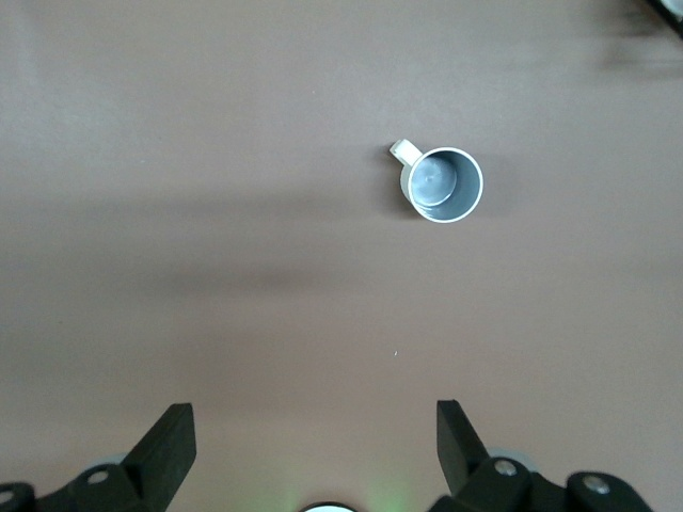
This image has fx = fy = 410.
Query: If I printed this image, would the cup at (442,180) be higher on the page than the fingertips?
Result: Yes.
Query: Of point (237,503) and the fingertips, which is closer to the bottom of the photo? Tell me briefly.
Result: Point (237,503) is nearer the bottom of the photo than the fingertips.
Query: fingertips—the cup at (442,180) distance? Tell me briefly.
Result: Distance from the fingertips to the cup at (442,180): 41.4 cm.
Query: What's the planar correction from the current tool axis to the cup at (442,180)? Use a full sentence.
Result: You'd move 13.8 cm right and 11.5 cm up.
